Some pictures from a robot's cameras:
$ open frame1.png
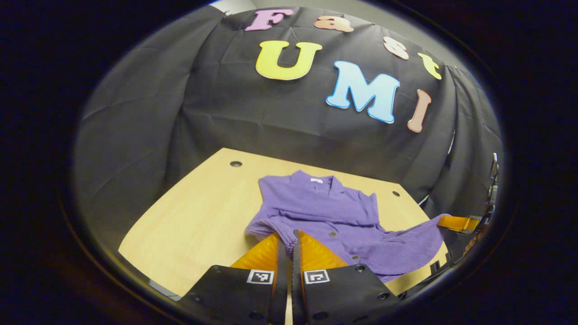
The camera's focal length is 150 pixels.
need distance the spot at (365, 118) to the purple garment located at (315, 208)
approx 557 mm
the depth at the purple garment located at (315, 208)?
The depth is 422 mm.
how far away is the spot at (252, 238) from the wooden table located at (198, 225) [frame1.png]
Around 153 mm.
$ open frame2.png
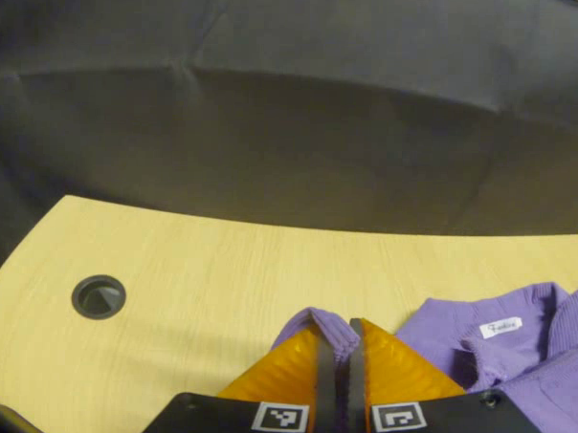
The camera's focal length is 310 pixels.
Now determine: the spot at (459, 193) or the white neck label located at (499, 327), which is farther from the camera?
That's the spot at (459, 193).
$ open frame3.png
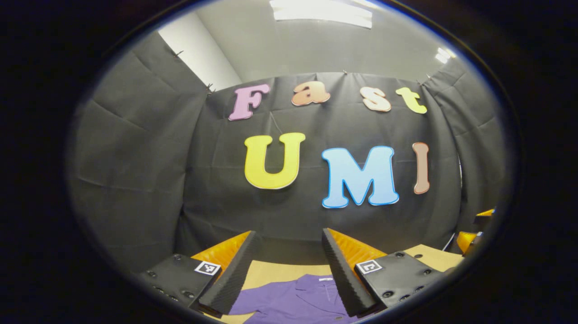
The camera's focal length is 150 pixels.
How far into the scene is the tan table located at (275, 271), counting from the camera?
498 mm.
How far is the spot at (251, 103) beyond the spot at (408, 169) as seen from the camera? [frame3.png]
By about 430 mm.
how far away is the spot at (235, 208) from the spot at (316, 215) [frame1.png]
It comes to 246 mm.
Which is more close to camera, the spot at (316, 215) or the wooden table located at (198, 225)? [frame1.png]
The wooden table located at (198, 225) is in front.
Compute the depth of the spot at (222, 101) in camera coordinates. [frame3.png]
Maybe 1066 mm.
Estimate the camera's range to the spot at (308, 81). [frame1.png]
Maybe 608 mm.
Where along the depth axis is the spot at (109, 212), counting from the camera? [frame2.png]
Approximately 329 mm.
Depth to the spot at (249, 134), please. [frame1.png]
Close to 776 mm.
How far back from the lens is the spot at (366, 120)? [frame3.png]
Around 695 mm.
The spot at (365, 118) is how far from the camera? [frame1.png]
Maybe 625 mm.
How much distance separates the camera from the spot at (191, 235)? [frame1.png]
The spot at (191, 235) sits about 260 mm away.
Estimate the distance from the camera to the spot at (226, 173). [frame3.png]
The camera is 815 mm from the spot at (226, 173).
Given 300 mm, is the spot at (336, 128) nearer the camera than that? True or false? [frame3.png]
false
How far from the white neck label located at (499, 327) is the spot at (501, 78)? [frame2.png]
Somewhere around 289 mm.
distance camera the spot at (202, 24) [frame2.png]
Its depth is about 234 mm.
